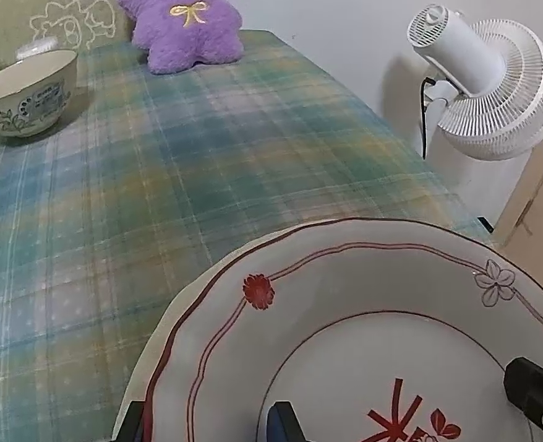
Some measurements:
depth from camera for the point at x=431, y=55
A rough figure will do. 53cm
depth from camera for the plaid cloth @ x=80, y=252
A rough figure will do. 22cm
depth from camera for the purple plush toy @ x=182, y=4
A rough figure will do. 40cm
